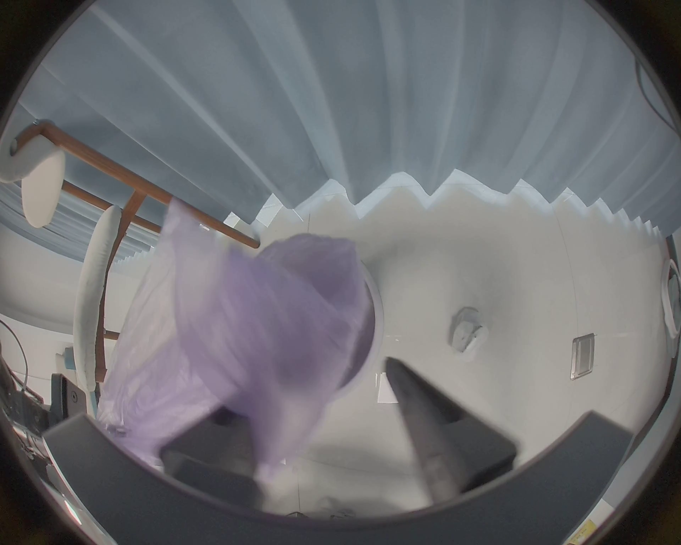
- more distant: the spot at column 479, row 350 or the spot at column 464, row 130: the spot at column 479, row 350
- the spot at column 374, row 258 camera range: 47.4 cm
- lens-to-spot at column 457, row 384 distance: 34.2 cm
- viewer distance to the spot at column 506, row 264: 37.0 cm
- the spot at column 496, row 288 depth (from camera): 36.7 cm
- Euclidean distance the spot at column 464, row 130 to the spot at column 506, row 264: 33.6 cm
- depth of the spot at column 320, row 439: 38.7 cm
